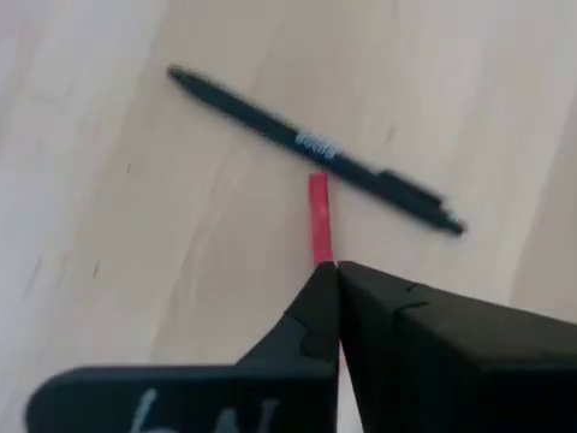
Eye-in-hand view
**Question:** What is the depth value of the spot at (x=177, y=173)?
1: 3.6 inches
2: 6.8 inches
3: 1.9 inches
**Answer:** 2: 6.8 inches

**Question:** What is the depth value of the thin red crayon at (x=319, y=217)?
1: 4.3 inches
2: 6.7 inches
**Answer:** 2: 6.7 inches

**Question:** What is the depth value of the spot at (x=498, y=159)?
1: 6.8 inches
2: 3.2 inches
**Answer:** 1: 6.8 inches

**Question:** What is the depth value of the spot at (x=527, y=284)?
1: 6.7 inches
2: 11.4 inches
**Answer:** 1: 6.7 inches

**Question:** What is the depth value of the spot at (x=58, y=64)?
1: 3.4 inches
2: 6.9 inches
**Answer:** 2: 6.9 inches

